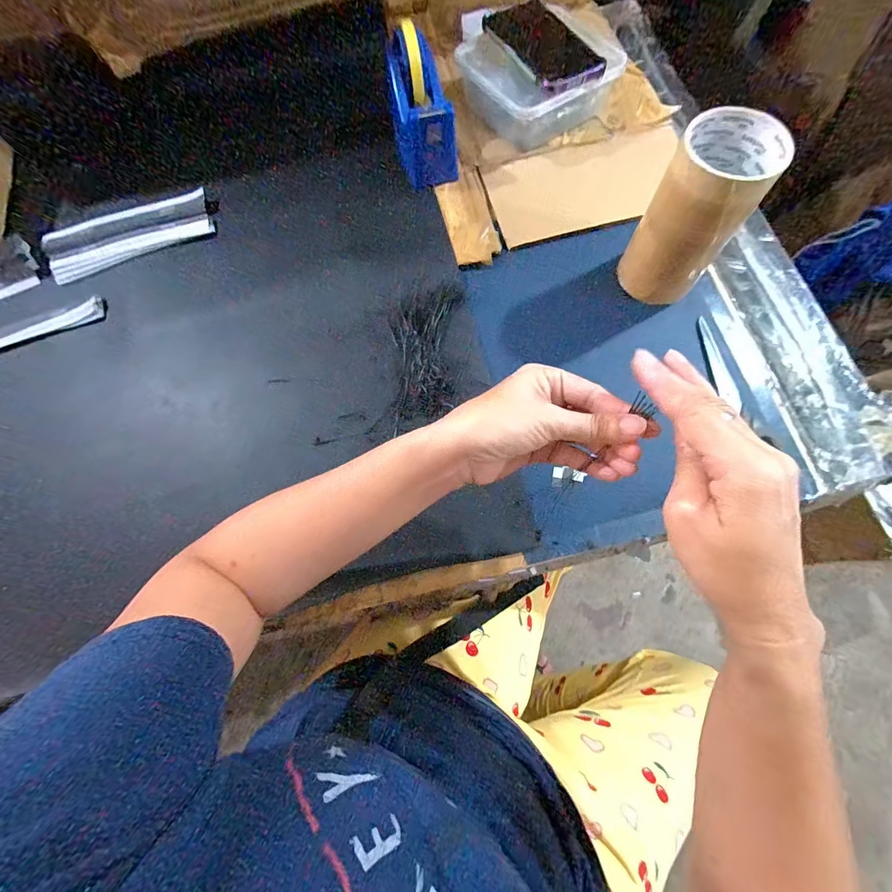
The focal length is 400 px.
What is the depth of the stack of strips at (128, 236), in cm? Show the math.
Edge pixels: (47, 262), (215, 206)
Actual size ≈ 21.6 cm
Apparent size = √((215 - 47)² + (262 - 206)²) = 177 px
Distance from the camera = focal length · actual size / apparent size = 400 · 21.6 / 177 = 48.8 cm
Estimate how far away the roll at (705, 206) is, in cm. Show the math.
Edge pixels: (764, 112), (626, 293)
Actual size ≈ 22.0 cm
Apparent size = √((764 - 626)² + (293 - 112)²) = 228 px
Distance from the camera = focal length · actual size / apparent size = 400 · 22.0 / 228 = 38.6 cm
